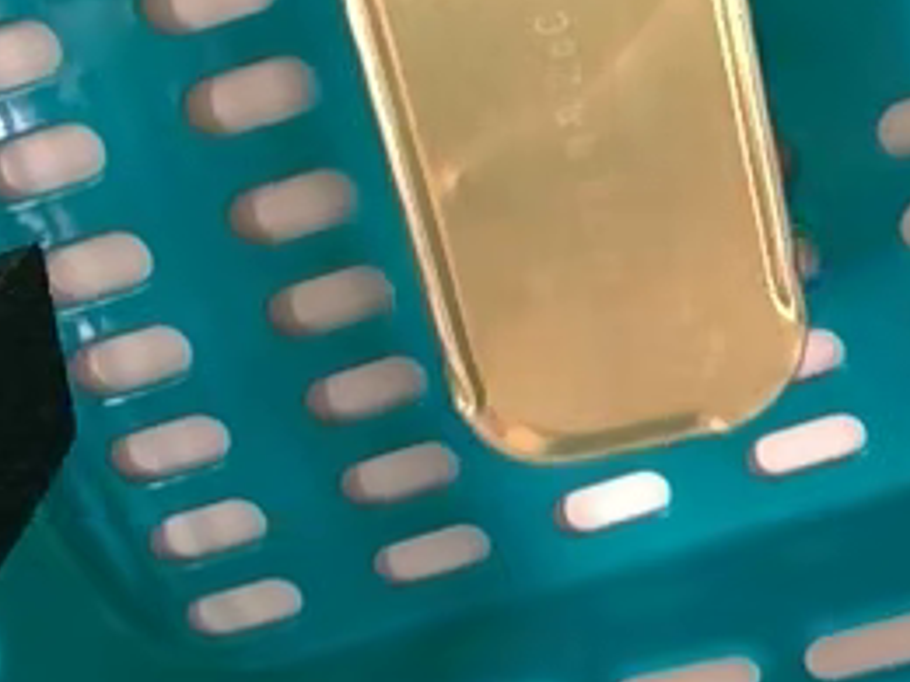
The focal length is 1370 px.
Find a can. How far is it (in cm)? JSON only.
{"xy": [568, 96], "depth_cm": 16.8}
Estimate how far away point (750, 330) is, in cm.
18.0
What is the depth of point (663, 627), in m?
0.23
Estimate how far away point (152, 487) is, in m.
0.24
